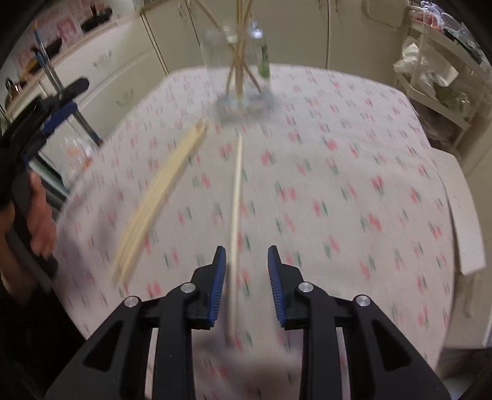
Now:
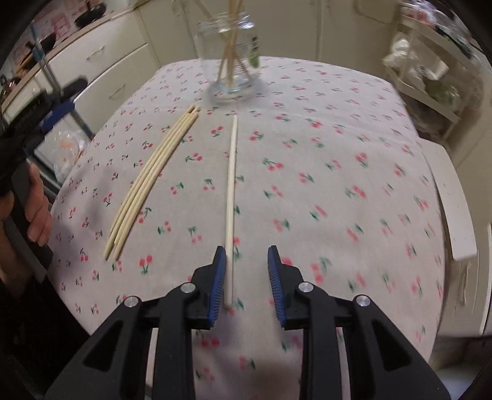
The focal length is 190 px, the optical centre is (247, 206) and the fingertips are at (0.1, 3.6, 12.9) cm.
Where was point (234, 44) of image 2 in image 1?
[242, 54]
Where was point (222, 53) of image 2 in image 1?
[230, 63]
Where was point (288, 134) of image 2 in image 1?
[301, 155]
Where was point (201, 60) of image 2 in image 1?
[208, 70]
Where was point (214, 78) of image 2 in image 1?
[222, 90]
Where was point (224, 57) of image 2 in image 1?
[233, 67]
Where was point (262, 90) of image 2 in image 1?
[274, 104]
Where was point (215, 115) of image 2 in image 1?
[223, 132]
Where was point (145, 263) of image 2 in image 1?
[152, 290]
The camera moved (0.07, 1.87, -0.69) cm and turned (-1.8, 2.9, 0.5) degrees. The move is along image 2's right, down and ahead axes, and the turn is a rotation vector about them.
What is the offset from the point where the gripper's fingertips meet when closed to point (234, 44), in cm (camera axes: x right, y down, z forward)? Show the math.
Match in image 1: (242, 54)
Lens distortion: too large to triangulate
Depth by eye ≈ 16.8 cm
Right of the camera ≈ -1.6 cm
Down from the camera ≈ -19.8 cm
From the fingertips = (right, down, depth) − fingertips = (-1.6, -19.8, 16.8) − (0.1, 3.6, 12.9) = (-1.7, -23.4, 3.9) cm
Would closing now pinch that exact spot? no
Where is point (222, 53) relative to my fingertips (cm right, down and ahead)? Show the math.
Match in image 1: (230, 63)
Lens distortion: too large to triangulate
Depth by eye ≈ 18.1 cm
Right of the camera ≈ -3.2 cm
Down from the camera ≈ -19.3 cm
From the fingertips = (right, down, depth) − fingertips = (-3.2, -19.3, 18.1) − (0.1, 3.6, 12.9) = (-3.3, -22.9, 5.2) cm
Would closing now pinch that exact spot? no
